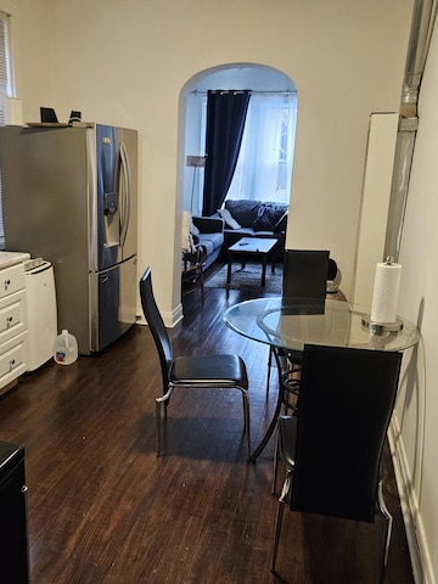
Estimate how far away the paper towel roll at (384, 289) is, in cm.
241.4
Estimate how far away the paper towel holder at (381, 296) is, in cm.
251.4
